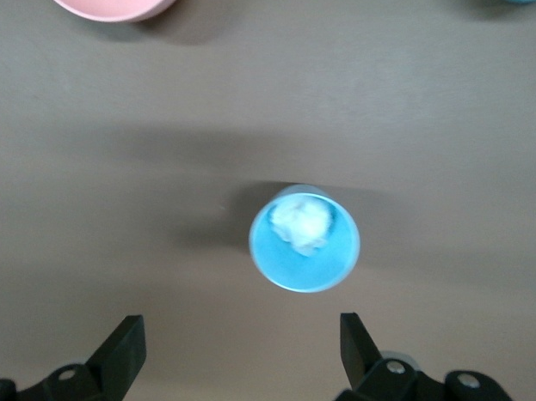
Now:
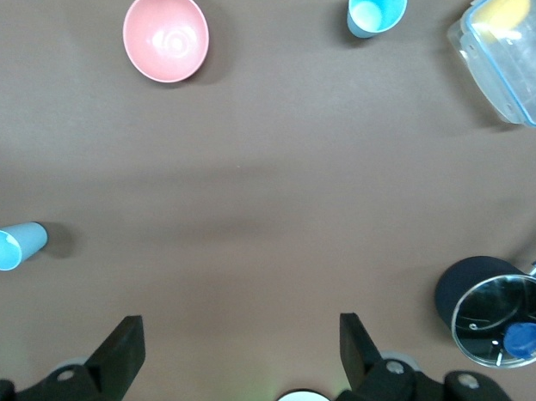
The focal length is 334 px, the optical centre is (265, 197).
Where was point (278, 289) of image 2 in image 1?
out of view
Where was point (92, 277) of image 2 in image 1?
out of view
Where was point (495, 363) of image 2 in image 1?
out of view
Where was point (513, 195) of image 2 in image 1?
out of view
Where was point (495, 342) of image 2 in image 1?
out of view
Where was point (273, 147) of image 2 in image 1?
[288, 183]
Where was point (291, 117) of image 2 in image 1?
[332, 134]
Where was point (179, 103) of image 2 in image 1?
[125, 71]
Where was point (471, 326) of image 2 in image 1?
out of view
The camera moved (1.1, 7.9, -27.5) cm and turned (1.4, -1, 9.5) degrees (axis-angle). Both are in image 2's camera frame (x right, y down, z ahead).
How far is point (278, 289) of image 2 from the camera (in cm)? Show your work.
In image 1: out of view, so can't triangulate
Depth ≈ 64.8 cm
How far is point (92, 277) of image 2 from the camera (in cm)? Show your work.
In image 1: out of view, so can't triangulate
Depth ≈ 67.6 cm
